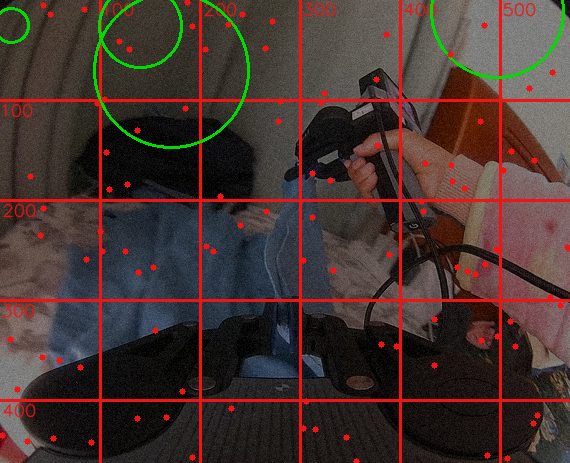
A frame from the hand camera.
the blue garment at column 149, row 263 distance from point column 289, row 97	43.5 centimetres
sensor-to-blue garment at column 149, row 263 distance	27.8 centimetres
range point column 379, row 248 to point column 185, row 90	54.5 centimetres
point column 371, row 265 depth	54.0 centimetres
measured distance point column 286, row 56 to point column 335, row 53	10.5 centimetres
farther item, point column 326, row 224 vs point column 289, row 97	Point column 326, row 224
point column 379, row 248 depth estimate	53.2 centimetres
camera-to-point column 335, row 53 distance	45.1 centimetres
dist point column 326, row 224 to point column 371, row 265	15.9 centimetres
